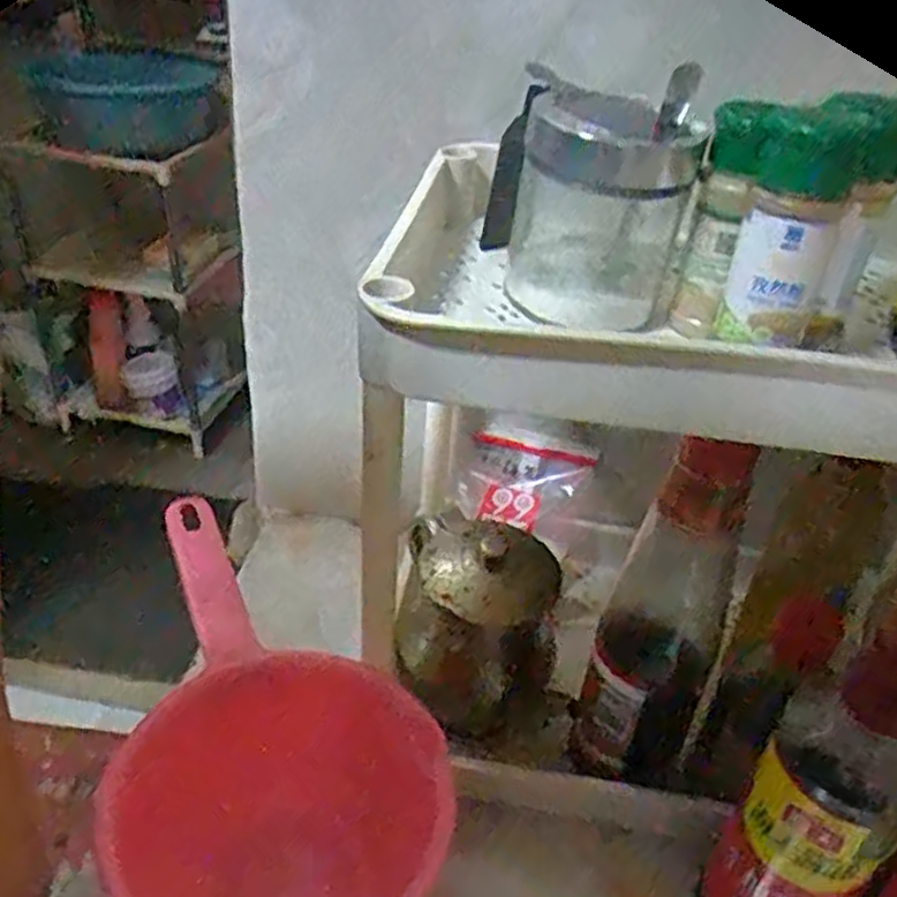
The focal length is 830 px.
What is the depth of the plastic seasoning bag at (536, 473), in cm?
60.5
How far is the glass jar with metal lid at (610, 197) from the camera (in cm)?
39.5
